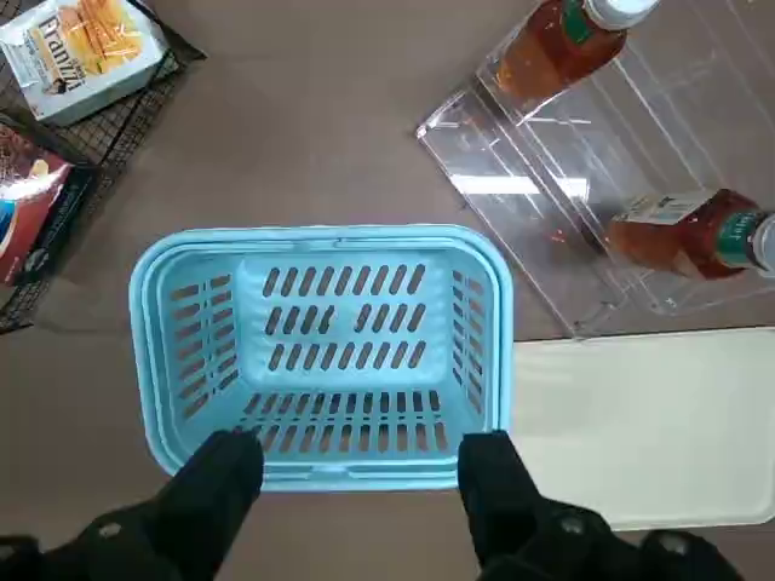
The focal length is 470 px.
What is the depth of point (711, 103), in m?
0.53
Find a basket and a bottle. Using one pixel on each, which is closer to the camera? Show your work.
Basket: at (354, 344), depth ≈ 58.1 cm
Bottle: at (709, 235), depth ≈ 34.0 cm
Compare the depths: 34.0 < 58.1
Answer: bottle
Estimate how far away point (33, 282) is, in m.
0.55
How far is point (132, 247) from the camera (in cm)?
56.5
